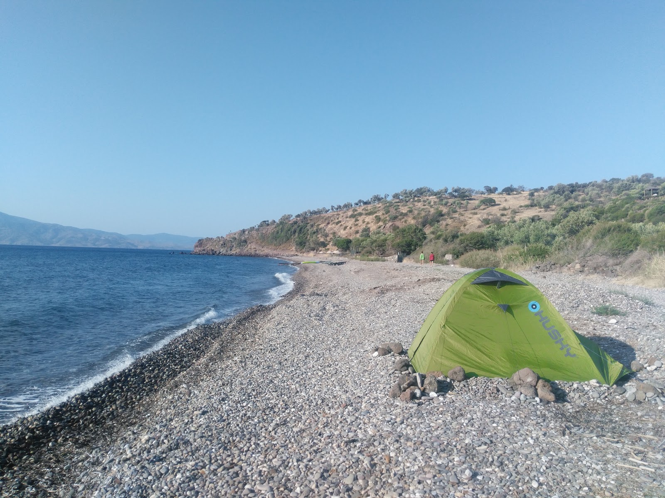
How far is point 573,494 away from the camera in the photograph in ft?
13.5

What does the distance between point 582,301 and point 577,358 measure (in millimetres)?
7332

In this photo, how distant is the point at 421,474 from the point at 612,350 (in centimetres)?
625

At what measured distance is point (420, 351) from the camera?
25.9 ft

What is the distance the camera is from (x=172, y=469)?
539cm

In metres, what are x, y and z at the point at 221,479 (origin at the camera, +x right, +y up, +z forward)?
(-1.42, -2.95, 4.99)

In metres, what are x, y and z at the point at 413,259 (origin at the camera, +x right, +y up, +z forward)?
(9.64, -1.26, 46.34)

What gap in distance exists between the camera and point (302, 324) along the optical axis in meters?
14.8

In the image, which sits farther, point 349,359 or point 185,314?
point 185,314

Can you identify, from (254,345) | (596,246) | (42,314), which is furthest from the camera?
(596,246)

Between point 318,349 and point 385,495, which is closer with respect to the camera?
point 385,495

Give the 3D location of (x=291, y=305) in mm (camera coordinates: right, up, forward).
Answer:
(-2093, -2879, 19969)

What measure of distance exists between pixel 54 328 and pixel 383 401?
51.7 ft

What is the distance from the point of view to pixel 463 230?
52281 mm

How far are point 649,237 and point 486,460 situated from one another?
852 inches

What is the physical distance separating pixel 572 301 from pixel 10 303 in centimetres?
2762

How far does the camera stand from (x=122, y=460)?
5984 mm

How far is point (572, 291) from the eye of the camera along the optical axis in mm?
14359

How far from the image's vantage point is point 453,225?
57.1 meters

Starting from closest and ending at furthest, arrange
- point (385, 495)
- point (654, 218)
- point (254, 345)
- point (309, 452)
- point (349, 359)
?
1. point (385, 495)
2. point (309, 452)
3. point (349, 359)
4. point (254, 345)
5. point (654, 218)

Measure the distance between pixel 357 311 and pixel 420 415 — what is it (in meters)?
10.5

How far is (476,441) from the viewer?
17.0 ft

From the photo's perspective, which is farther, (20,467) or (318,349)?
(318,349)
